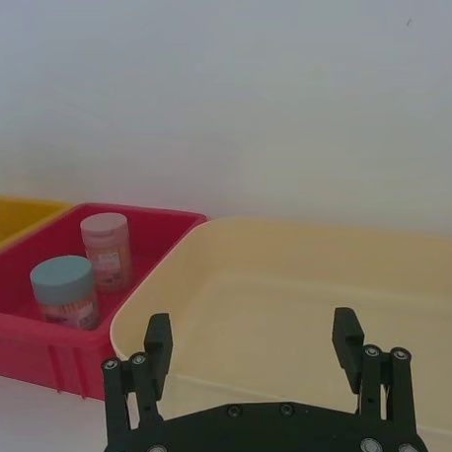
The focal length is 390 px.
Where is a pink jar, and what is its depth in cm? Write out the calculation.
Location: (104, 231)
Opposite edges: (101, 213), (114, 290)
Apparent size = sqrt((114 - 101)^2 + (290 - 213)^2) = 78 px
Real size: about 8.7 cm
Depth = focal length * real size / apparent size = 390 * 8.7 / 78 = 43.5 cm
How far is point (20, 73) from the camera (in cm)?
46.6
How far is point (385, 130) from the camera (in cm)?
37.2
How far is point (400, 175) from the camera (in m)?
0.387
